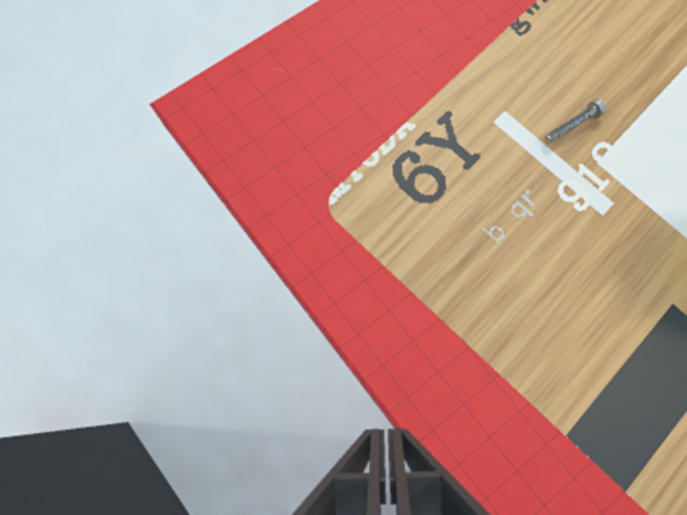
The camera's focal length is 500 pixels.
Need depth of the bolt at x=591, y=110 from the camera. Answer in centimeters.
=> Roughly 25.5 cm.
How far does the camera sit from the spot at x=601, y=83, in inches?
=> It's 10.5 in away.
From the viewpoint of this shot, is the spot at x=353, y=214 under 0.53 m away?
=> Yep.
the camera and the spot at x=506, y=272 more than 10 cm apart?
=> Yep.
